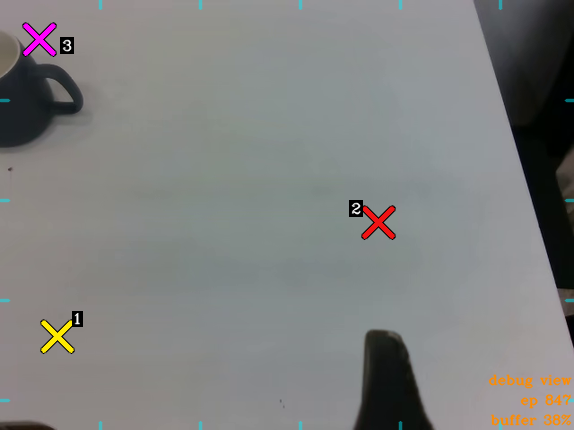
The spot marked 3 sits 25.2 inches from the camera.
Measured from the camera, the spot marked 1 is 18.5 inches away.
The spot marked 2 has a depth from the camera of 20.8 inches.
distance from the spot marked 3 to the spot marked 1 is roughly 14.4 inches
